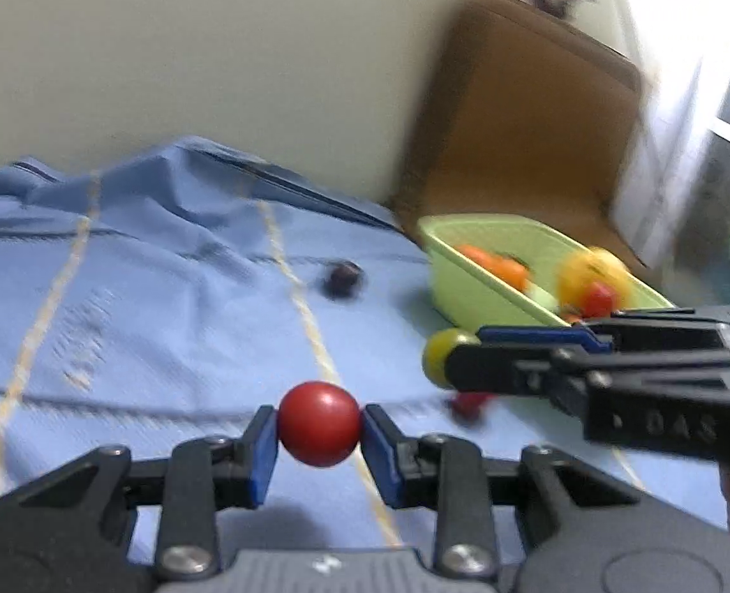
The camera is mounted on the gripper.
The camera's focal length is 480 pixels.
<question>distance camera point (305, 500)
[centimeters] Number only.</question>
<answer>16.9</answer>
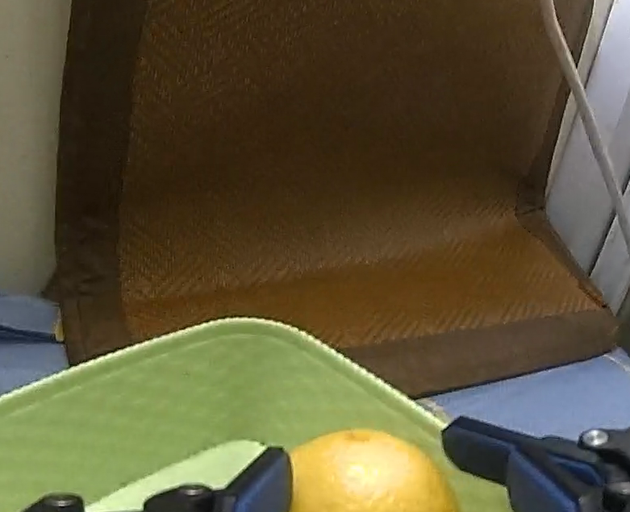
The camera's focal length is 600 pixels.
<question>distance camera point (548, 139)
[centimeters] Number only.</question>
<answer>45.4</answer>
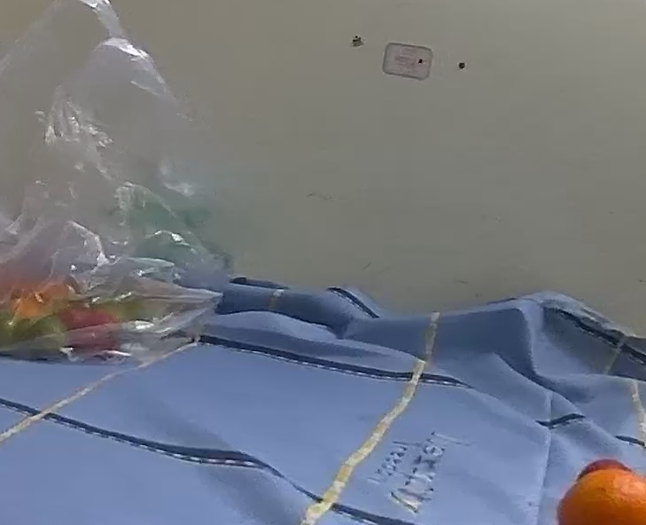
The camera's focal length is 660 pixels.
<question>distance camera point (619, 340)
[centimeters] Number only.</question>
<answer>44.5</answer>
